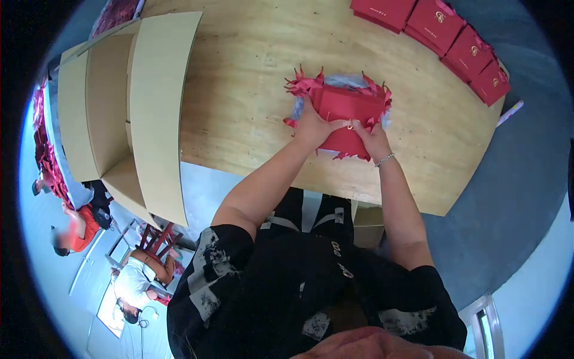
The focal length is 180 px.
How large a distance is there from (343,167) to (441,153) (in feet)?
1.315

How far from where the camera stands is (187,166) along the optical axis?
4.063 ft

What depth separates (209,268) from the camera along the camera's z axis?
0.592ft

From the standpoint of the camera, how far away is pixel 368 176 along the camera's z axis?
63.1 centimetres

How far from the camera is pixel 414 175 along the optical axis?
0.612m

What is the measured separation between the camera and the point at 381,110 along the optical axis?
1.267ft

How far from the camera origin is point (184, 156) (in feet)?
2.024

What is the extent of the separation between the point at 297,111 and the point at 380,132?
0.226 metres

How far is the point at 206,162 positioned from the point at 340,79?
1.782 feet

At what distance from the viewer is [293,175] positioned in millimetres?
375

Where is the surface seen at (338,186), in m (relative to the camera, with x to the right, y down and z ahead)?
(0.130, 0.023, 0.671)

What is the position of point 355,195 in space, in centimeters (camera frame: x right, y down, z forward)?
(20.3, 5.9, 68.6)

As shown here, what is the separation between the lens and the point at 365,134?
0.400 metres

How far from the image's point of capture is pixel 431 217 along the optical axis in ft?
2.597

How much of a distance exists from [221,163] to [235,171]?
61 millimetres

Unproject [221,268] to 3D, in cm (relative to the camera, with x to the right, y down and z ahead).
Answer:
(-9.7, 10.6, 18.6)
